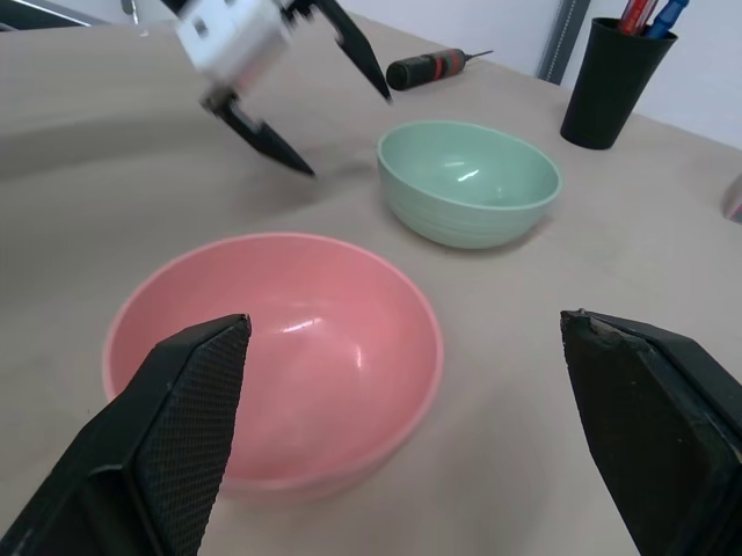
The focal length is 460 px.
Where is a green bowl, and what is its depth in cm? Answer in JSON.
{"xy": [470, 185], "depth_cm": 38.8}
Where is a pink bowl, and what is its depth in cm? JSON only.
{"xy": [343, 367], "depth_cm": 24.4}
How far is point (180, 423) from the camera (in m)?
0.07
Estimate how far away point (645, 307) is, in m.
0.31
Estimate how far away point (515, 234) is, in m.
0.32
